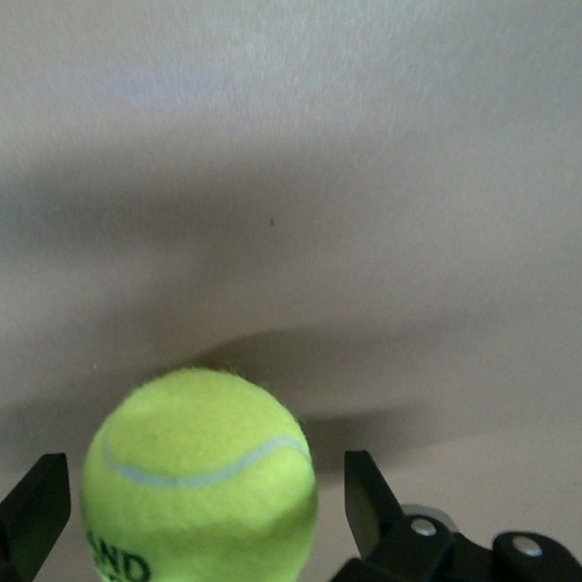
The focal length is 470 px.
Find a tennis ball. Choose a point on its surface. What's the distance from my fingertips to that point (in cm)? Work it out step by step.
Where the fingertips would meet: at (207, 463), depth ≈ 16.4 cm
Tennis ball: at (199, 479), depth ≈ 11.2 cm
Ahead = object depth − fingertip depth = 11.2 − 16.4 = -5.2 cm
Right of the fingertips ≈ 0.2 cm
Down from the fingertips ≈ -1.5 cm
Straight-line distance = √(ahead² + right² + down²) = √((-5.2)² + 0.2² + (-1.5)²) = 5.4 cm
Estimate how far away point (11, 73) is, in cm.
12.7
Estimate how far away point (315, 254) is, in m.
0.144
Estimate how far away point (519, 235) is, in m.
0.141
